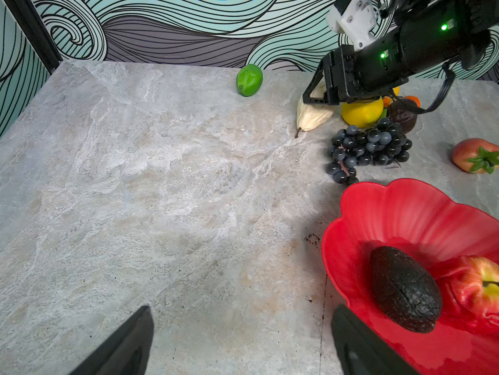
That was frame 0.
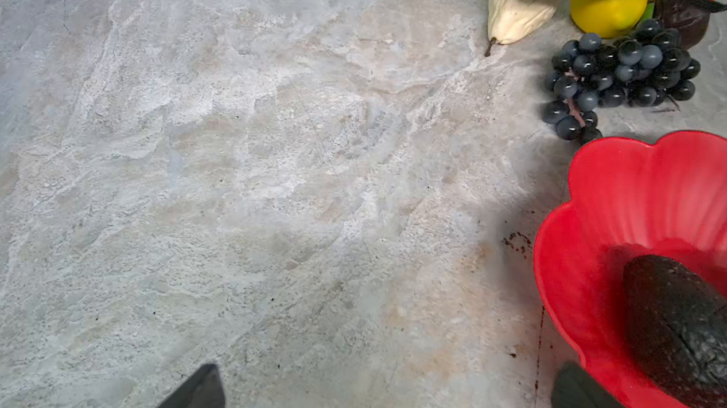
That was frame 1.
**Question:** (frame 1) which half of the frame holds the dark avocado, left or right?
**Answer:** right

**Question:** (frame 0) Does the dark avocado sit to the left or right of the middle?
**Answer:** right

